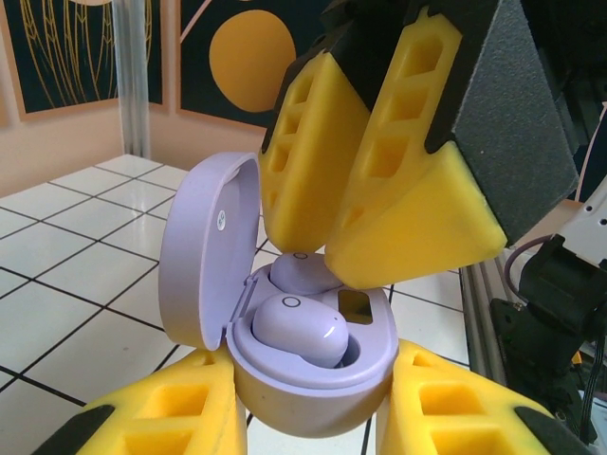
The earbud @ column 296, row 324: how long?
0.021 metres

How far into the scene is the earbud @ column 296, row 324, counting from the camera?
0.078 metres

